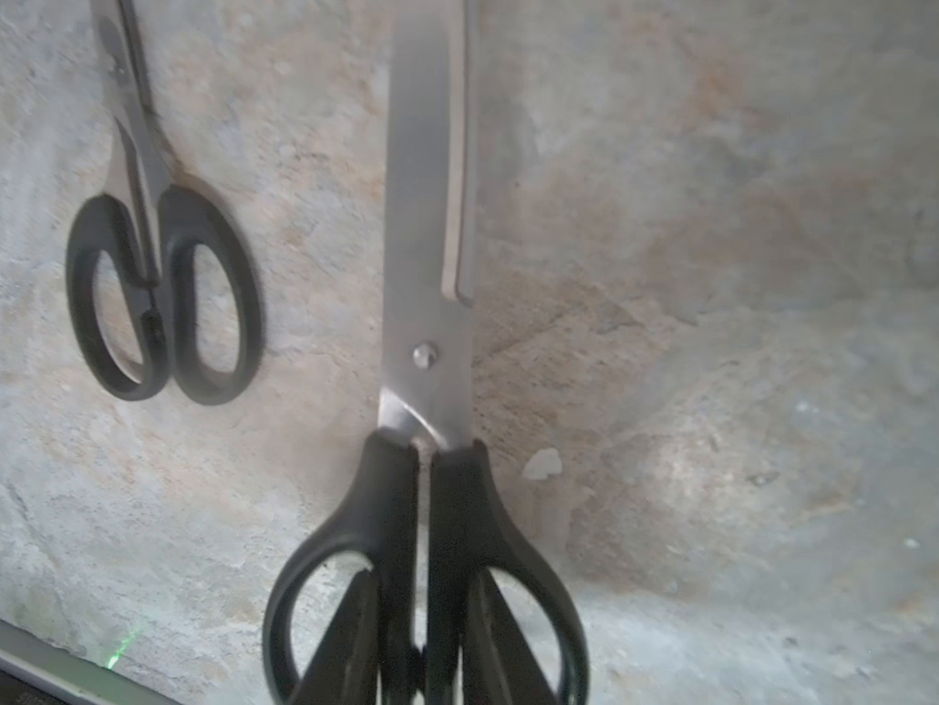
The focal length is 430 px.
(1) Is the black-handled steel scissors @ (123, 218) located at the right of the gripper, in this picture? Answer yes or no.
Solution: No.
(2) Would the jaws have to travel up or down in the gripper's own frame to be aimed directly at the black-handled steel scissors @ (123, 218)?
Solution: up
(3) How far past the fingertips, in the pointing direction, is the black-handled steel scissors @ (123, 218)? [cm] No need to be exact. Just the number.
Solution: 6
